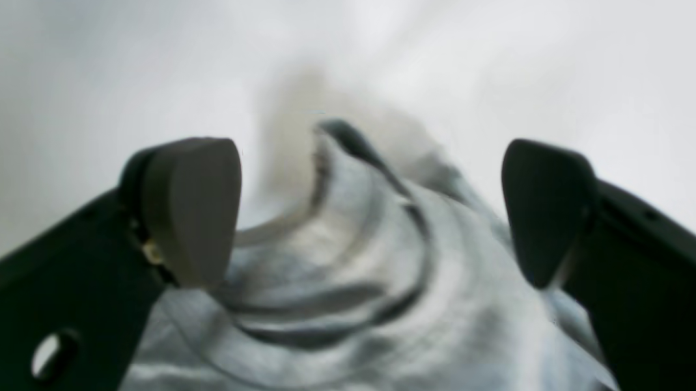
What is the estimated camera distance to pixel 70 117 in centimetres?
19.8

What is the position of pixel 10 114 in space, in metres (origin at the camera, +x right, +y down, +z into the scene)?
(-0.178, -0.043, 0.195)

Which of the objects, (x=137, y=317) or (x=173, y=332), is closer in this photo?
(x=137, y=317)

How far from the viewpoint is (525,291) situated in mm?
223

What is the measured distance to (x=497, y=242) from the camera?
8.64 inches

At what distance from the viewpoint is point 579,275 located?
0.068m

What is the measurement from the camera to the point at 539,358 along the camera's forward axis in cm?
22.4

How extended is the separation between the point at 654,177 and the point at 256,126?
0.887ft

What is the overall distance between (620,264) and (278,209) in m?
0.173

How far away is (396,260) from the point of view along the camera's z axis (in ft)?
0.670

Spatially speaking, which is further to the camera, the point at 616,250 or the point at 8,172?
the point at 8,172

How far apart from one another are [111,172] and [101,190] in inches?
0.45

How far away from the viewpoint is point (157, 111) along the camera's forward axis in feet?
0.664

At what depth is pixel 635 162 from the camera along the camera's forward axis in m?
0.235

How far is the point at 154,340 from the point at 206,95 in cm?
13.9

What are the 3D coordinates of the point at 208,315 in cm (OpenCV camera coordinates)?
(-7.7, 6.6, 20.4)

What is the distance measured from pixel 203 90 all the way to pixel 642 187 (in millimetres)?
293

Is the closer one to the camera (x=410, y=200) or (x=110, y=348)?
(x=110, y=348)

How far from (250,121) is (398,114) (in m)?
0.088

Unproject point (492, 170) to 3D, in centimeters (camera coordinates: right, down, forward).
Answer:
(9.3, -1.6, 22.4)

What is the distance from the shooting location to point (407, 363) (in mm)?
215
